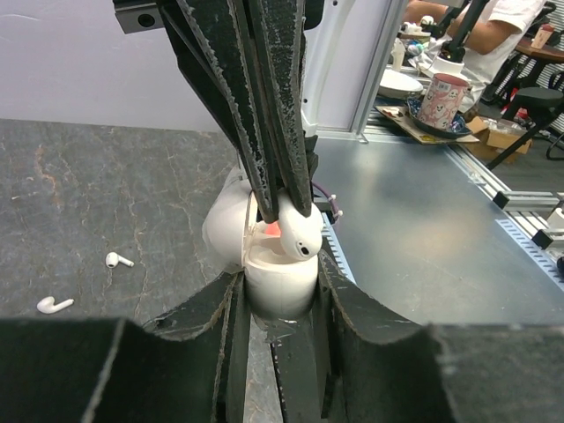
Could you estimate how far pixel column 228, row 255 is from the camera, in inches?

4.2 in

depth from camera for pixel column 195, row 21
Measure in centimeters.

8.5 cm

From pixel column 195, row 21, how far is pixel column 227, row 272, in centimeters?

7.3 cm

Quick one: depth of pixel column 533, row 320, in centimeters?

46.7 cm

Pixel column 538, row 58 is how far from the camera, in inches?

98.6 in

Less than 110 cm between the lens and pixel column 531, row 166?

no

